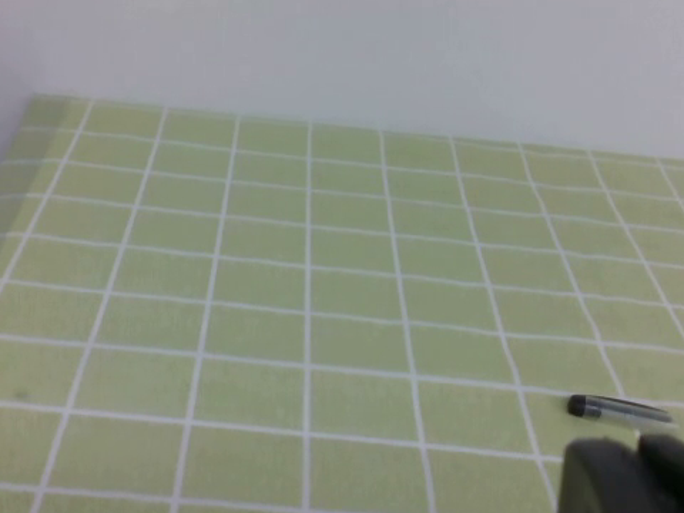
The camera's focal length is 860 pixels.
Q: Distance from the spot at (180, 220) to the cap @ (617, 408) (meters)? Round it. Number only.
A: 0.25
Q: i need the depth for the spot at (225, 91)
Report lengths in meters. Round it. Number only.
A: 0.58
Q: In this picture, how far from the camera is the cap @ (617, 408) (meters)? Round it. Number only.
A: 0.41
